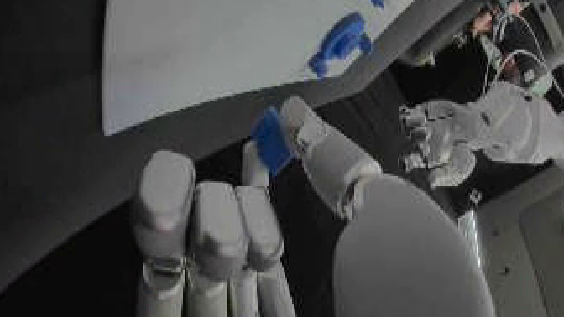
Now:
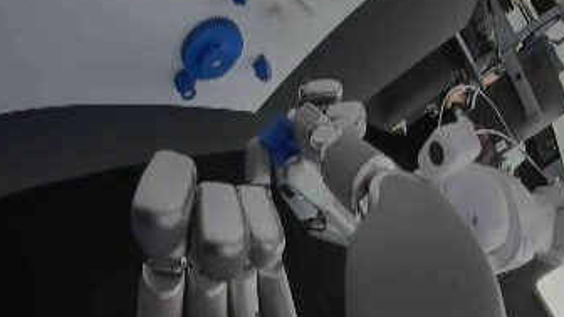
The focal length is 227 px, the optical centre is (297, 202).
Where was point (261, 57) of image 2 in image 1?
[363, 35]
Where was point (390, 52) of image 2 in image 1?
[438, 7]
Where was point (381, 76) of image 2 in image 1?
[426, 24]
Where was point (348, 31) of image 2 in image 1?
[416, 2]
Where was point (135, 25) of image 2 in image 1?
[298, 27]
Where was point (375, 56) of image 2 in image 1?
[427, 12]
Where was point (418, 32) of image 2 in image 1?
out of view
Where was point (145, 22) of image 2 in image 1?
[305, 23]
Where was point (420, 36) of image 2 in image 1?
out of view
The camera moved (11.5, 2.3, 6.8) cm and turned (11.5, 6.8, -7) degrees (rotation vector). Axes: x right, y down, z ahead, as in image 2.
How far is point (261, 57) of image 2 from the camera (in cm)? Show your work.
Match in image 1: (363, 35)
Lens distortion: too large to triangulate
Depth ≈ 24.6 cm
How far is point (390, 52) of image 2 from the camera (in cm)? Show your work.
Match in image 1: (438, 7)
Lens distortion: too large to triangulate
Depth ≈ 43.3 cm
